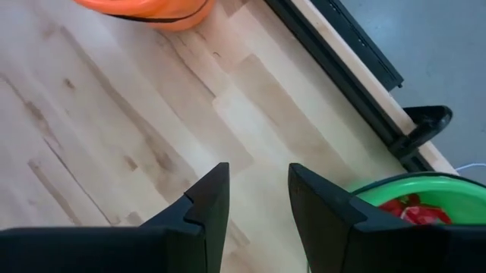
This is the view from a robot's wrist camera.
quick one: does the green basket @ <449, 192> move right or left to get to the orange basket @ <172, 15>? Left
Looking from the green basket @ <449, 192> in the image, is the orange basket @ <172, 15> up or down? Up
